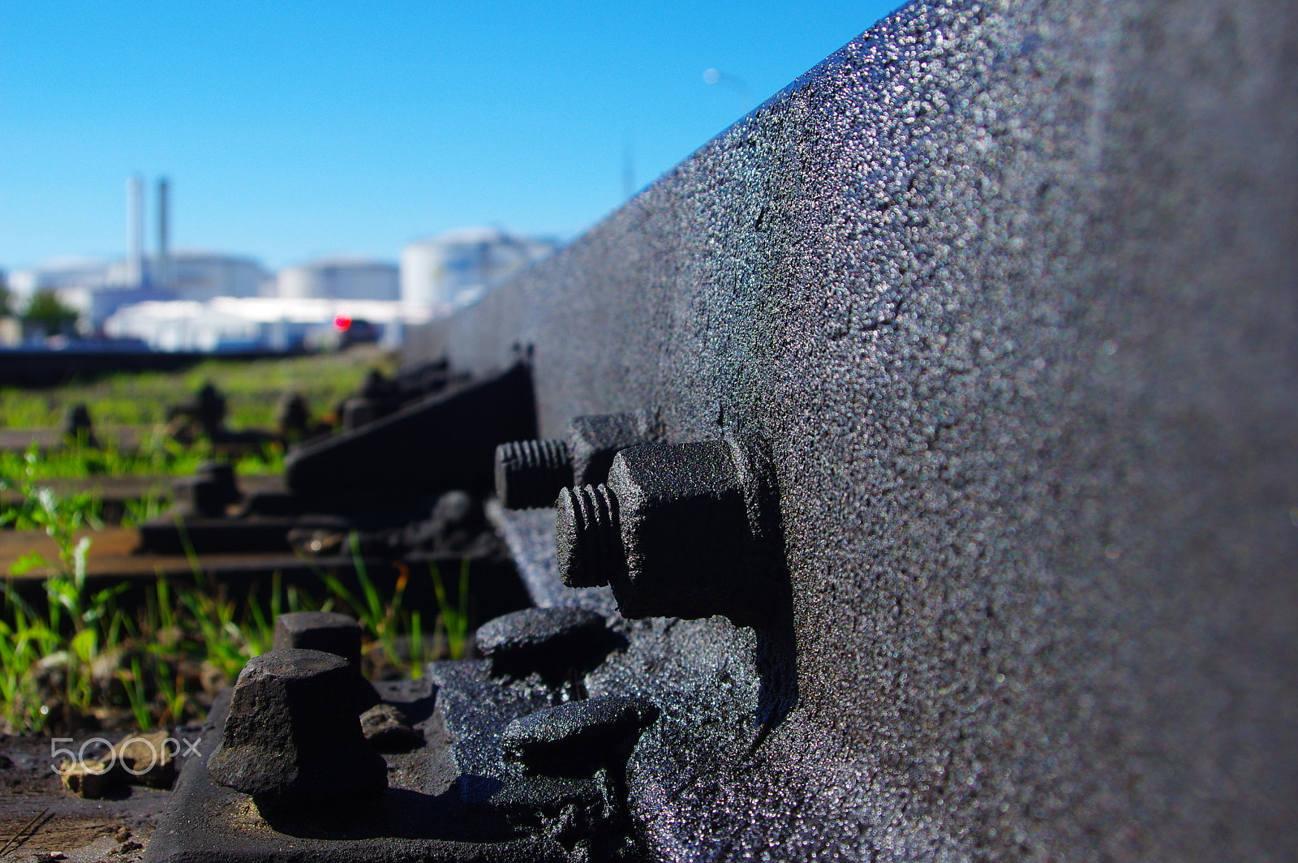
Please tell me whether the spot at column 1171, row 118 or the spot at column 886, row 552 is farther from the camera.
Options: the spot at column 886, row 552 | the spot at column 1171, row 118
the spot at column 886, row 552
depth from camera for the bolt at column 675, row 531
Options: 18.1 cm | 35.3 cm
35.3 cm
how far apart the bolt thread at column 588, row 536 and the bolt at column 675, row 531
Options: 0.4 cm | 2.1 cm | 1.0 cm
2.1 cm
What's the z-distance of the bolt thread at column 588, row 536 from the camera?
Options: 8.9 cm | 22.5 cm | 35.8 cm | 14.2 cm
35.8 cm
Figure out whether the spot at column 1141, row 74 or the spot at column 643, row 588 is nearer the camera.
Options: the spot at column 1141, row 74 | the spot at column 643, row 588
the spot at column 1141, row 74
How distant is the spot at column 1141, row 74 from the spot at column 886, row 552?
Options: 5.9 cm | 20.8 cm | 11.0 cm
11.0 cm
